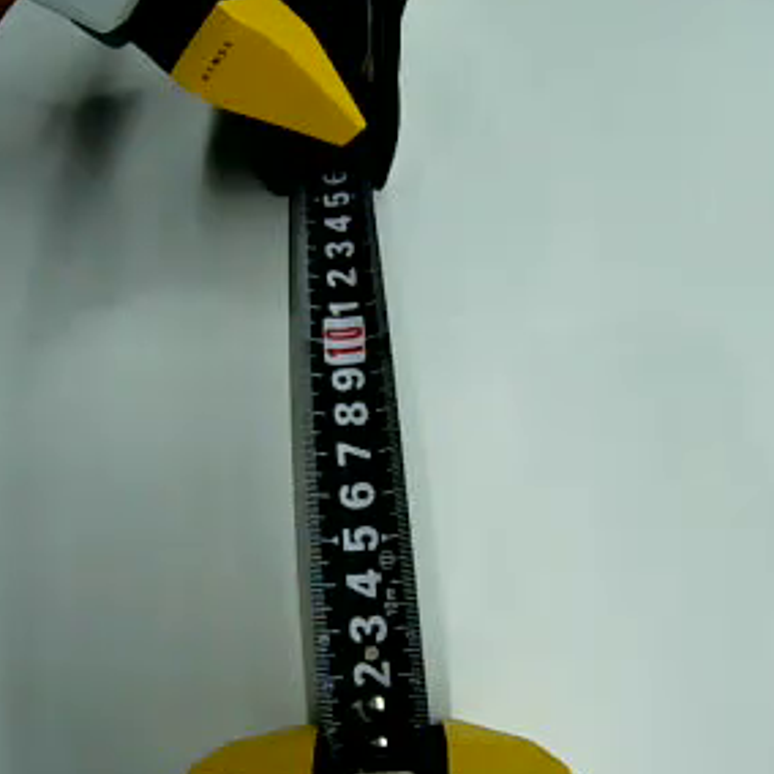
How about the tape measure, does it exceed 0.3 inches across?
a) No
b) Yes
b
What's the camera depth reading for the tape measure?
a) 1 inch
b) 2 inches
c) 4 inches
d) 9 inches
c
